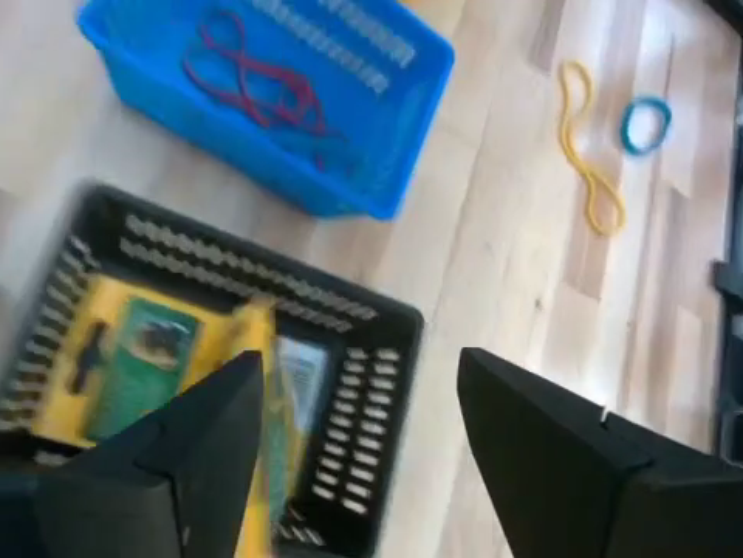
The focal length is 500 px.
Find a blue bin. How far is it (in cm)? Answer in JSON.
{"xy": [372, 59], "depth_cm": 28.4}
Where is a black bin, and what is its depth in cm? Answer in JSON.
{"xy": [130, 241], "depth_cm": 20.6}
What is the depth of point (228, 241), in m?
0.201
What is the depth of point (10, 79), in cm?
22.8
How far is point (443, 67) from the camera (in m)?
0.262
